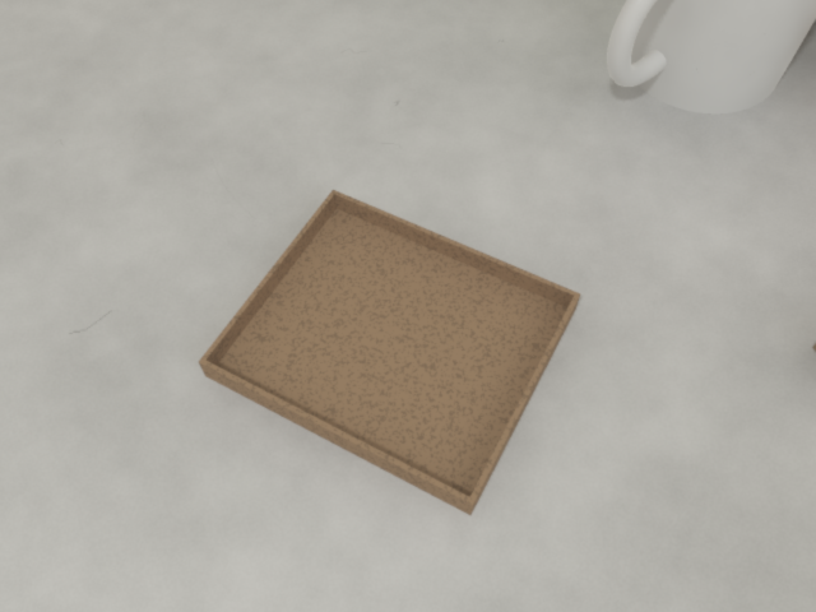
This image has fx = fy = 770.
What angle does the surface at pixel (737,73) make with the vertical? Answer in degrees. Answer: about 3 deg
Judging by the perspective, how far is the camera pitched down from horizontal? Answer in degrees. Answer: about 58 deg
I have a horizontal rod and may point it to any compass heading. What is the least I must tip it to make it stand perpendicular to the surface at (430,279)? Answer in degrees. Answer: about 90 deg
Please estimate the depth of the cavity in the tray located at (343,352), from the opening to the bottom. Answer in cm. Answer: about 1.0 cm
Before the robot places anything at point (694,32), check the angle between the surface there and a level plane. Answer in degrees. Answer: about 87 deg
